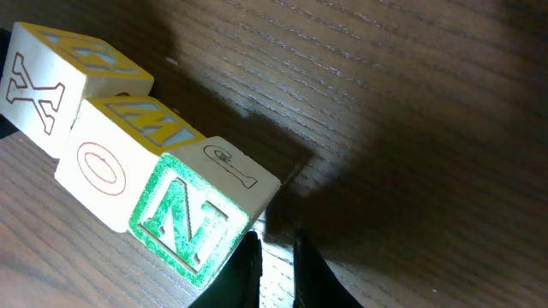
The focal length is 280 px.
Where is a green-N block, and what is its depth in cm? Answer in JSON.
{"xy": [189, 222], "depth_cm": 7.3}
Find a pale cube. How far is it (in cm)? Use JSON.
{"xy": [65, 68], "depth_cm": 7.8}
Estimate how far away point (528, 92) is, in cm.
7.1
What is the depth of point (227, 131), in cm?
9.9
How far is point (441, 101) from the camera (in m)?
0.077
